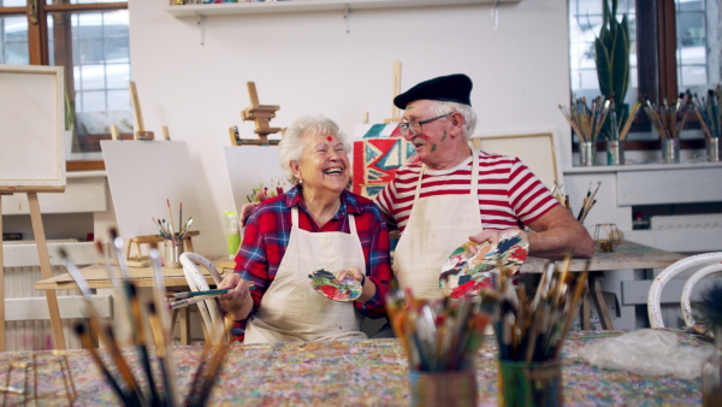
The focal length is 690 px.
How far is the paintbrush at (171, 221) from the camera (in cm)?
322.3
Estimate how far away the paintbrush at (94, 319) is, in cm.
86.4
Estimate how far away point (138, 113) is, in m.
3.535
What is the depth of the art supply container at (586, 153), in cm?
359.4
